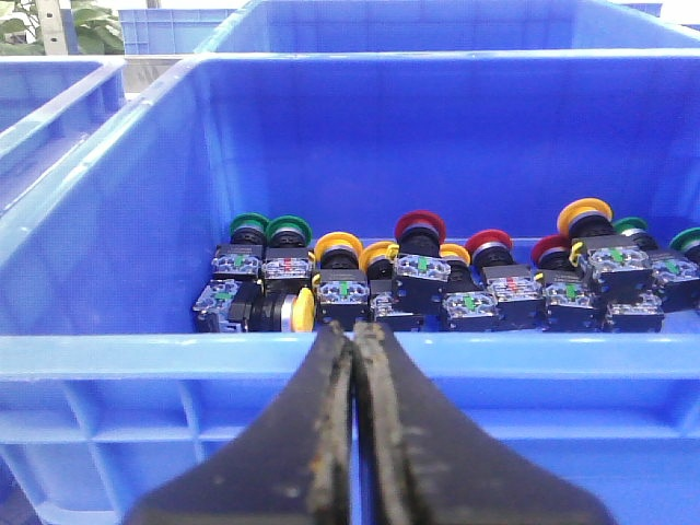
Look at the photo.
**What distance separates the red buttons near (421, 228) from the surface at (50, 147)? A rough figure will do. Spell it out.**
nine inches

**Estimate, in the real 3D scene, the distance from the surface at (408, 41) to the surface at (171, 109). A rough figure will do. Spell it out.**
seventeen inches

